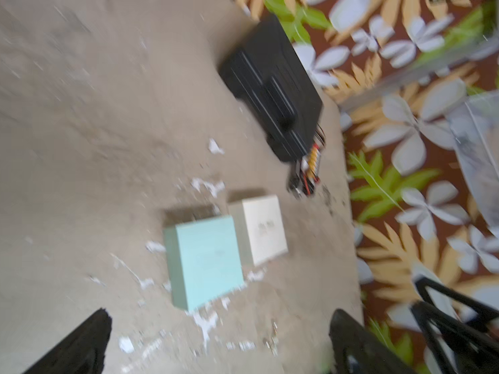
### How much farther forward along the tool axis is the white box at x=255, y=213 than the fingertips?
23.9 centimeters

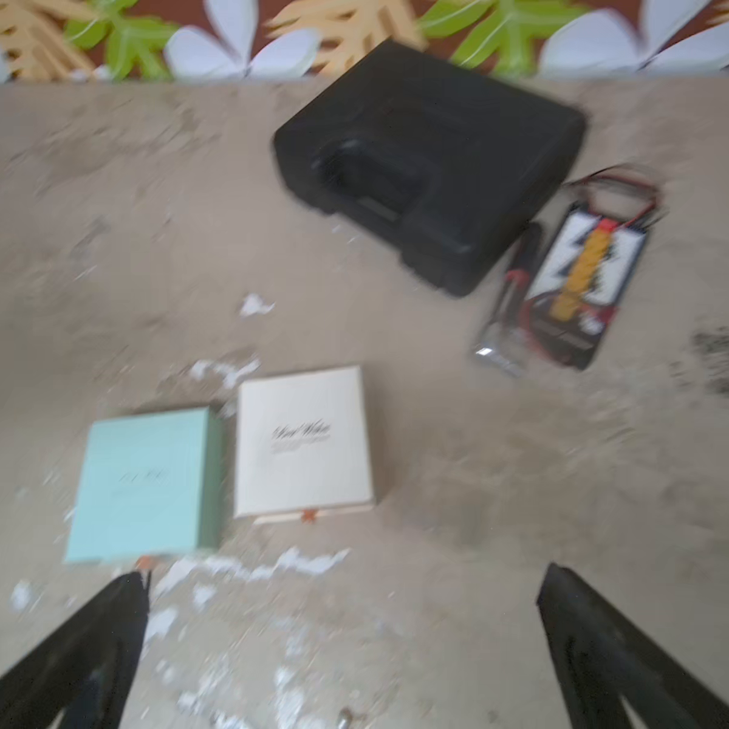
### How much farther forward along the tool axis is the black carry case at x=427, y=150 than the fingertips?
32.8 centimeters

